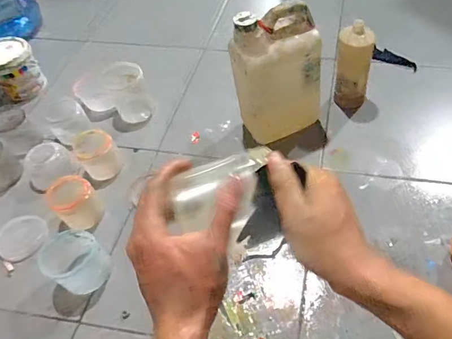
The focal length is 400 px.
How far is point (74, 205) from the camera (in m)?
0.812
